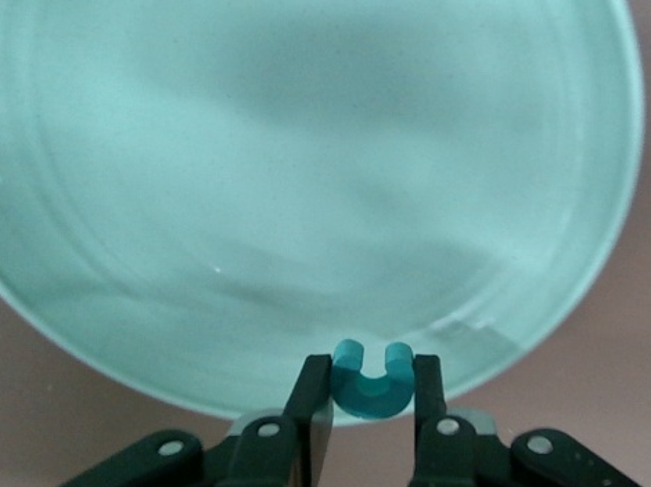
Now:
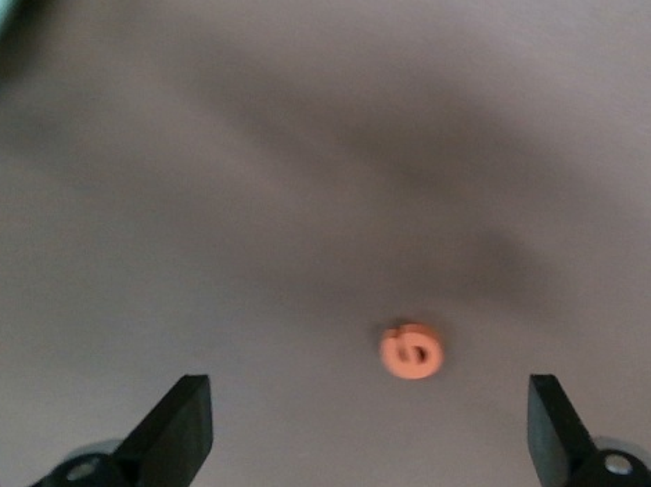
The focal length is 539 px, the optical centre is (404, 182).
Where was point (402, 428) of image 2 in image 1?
out of view
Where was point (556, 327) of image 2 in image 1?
out of view
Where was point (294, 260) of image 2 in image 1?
out of view
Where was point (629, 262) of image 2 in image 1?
out of view
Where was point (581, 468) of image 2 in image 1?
on the gripper
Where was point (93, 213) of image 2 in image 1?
[592, 402]
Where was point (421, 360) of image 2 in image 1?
out of view
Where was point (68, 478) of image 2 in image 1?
on the gripper
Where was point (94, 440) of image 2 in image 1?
out of view
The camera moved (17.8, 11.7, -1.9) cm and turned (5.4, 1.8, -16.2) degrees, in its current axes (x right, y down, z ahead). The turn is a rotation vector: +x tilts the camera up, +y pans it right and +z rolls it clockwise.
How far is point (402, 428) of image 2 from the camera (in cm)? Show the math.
Same point in image 1: out of view, so can't triangulate
Depth by eye ≈ 26.5 cm
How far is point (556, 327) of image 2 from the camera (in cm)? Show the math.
Same point in image 1: out of view, so can't triangulate
Depth by eye ≈ 24.0 cm
